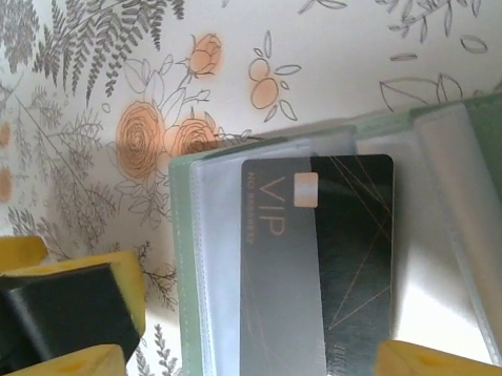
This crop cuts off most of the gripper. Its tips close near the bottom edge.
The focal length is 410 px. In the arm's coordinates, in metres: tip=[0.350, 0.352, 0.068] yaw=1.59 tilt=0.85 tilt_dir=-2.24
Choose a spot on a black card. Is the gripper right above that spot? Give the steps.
Black card: at (358, 269)
Spot straight below the gripper: (341, 326)
Offset right in the image ≈ 0.006 m
Offset up in the image ≈ 0.018 m
Image right, in the arm's axes = (cos(yaw), sin(yaw)) = (cos(1.59), sin(1.59)) = (-0.019, 1.000)
Image up, in the arm's axes = (-sin(yaw), cos(yaw)) = (-1.000, -0.019)
Move = offset right · image right + offset up · image up = 0.006 · (-0.019, 1.000) + 0.018 · (-1.000, -0.019) = (-0.018, 0.006) m
Goal = tip + move = (0.350, 0.352) + (-0.018, 0.006) = (0.332, 0.358) m
Distance to move = √((-0.018)² + 0.006²) = 0.019 m
Lined up (within 0.02 m)? 0.019 < 0.02, so yes
